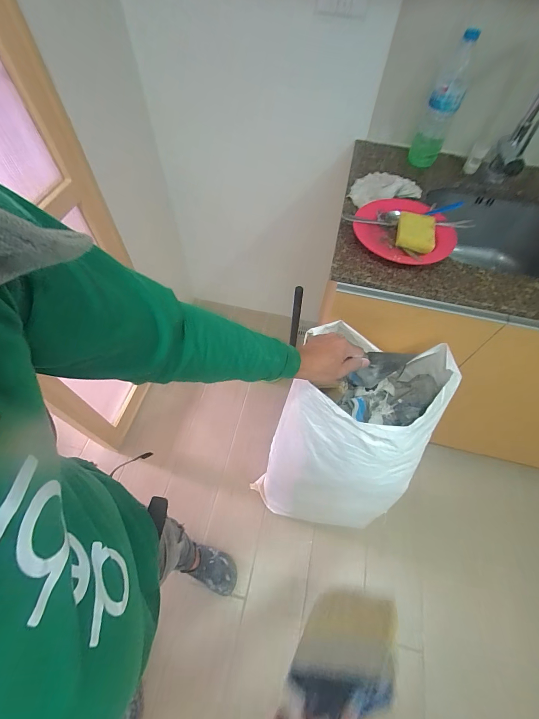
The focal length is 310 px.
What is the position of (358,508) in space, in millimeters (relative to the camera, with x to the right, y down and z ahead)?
(254, 425, 896)

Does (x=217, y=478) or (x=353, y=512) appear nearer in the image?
(x=353, y=512)

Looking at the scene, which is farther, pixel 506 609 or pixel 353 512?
pixel 506 609

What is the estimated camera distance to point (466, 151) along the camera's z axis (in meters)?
0.858

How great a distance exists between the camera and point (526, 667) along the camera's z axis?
3.215ft

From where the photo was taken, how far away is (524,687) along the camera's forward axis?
956 millimetres

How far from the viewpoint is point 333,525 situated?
1153mm

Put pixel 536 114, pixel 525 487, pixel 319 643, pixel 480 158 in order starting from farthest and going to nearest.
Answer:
pixel 525 487
pixel 480 158
pixel 536 114
pixel 319 643

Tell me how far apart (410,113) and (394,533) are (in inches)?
53.92

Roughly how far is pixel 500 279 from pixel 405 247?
7.88 inches

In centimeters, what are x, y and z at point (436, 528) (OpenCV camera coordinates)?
(64.3, 65.2, 121.3)

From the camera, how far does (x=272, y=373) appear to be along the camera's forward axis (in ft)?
1.599

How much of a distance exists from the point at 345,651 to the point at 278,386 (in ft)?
3.818

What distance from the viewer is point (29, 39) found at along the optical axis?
0.605m

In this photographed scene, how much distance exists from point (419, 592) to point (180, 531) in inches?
35.56

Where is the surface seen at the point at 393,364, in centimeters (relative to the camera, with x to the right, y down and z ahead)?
(23.7, 1.0, 60.1)

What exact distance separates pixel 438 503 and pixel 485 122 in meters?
1.250

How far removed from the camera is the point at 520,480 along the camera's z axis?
3.866 ft

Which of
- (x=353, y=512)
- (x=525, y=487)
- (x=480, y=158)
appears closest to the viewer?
(x=480, y=158)

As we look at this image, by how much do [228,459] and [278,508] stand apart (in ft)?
1.031

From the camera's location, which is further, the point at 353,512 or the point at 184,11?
the point at 353,512

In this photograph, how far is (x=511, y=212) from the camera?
82.0 centimetres

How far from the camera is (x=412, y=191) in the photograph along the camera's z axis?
764 mm
